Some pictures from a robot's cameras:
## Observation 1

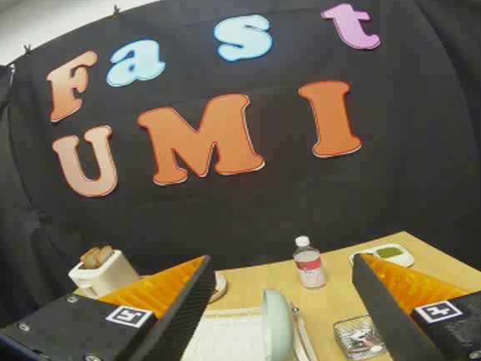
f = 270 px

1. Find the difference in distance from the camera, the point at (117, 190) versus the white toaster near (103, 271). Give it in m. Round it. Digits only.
0.23
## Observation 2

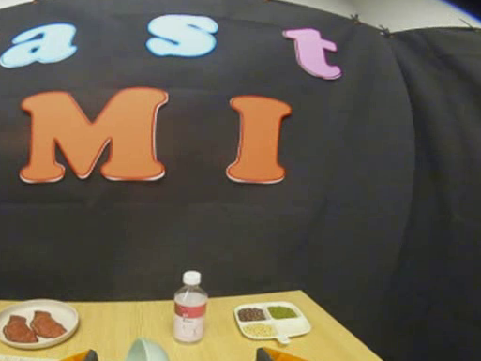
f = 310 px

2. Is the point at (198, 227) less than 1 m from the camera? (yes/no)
yes
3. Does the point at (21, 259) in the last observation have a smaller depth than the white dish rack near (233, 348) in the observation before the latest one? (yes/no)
no
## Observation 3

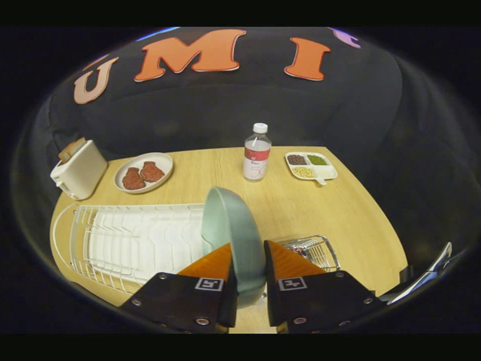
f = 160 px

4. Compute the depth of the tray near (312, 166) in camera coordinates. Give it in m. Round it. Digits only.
0.50
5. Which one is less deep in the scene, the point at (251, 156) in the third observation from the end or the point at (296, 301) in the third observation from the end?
point at (296, 301) in the third observation from the end
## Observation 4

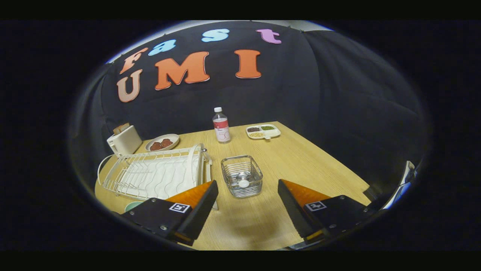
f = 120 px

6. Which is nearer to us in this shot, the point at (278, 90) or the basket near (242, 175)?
basket near (242, 175)
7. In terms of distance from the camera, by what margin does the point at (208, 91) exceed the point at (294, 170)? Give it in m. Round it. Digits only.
0.29
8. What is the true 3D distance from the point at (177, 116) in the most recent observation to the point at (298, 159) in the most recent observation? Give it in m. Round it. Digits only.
0.70
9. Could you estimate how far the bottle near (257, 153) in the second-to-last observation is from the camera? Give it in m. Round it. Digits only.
0.38
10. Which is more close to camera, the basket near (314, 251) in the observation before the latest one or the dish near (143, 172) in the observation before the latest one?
basket
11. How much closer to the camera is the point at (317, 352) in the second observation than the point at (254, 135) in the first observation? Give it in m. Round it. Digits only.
0.29
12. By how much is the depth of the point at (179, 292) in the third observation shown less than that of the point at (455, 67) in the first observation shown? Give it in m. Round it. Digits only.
0.62
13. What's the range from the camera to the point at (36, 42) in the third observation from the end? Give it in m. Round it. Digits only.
0.62
